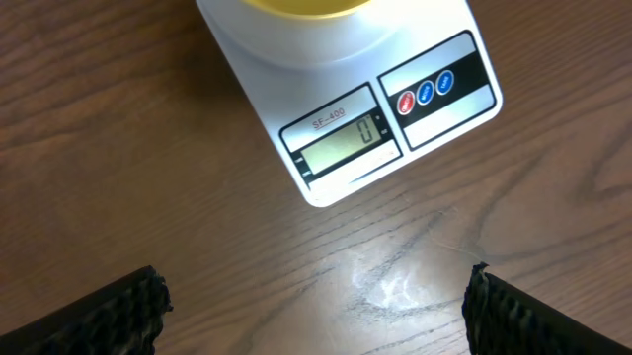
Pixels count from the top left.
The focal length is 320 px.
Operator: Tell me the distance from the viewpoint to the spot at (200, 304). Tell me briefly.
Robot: Around 24.3 centimetres.
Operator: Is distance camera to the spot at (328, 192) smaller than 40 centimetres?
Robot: yes
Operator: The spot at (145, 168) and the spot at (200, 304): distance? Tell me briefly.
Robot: Roughly 11.0 centimetres.
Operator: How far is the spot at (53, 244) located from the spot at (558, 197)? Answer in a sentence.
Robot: I get 37.9 centimetres.
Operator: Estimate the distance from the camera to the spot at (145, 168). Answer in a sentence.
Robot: I'd say 22.9 centimetres.
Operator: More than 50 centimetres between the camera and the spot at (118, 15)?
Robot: no
